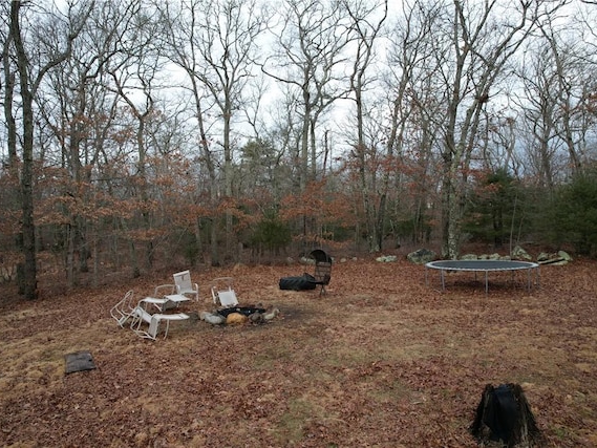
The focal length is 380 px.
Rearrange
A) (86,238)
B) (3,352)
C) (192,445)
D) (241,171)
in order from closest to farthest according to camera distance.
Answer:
(192,445), (3,352), (86,238), (241,171)

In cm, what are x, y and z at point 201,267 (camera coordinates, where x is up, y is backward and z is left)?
(-154, -1358, 345)

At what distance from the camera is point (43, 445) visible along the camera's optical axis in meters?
2.97

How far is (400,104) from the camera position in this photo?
15906 millimetres

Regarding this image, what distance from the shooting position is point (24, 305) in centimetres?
829

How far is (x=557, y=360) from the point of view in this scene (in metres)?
4.43

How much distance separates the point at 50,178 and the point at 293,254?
28.5ft

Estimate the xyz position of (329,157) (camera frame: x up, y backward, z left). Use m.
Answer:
(4.03, -23.43, -1.90)

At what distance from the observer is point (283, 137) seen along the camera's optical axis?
71.1ft

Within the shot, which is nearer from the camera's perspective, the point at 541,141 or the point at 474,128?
the point at 474,128

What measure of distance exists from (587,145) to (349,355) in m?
25.8

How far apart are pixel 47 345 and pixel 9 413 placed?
207 cm

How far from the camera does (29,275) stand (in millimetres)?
8858

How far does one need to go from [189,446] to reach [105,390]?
4.96ft

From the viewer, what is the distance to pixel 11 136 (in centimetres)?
954

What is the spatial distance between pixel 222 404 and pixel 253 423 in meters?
0.46

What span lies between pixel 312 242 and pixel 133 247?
6.72 m

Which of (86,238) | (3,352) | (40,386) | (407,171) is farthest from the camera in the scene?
(407,171)

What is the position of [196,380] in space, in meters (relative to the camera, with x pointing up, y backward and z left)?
(-1.68, -4.09, 1.09)

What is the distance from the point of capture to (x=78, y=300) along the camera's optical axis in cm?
864

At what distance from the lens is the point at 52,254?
12099 mm

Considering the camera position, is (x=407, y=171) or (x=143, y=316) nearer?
(x=143, y=316)

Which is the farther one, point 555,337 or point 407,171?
point 407,171
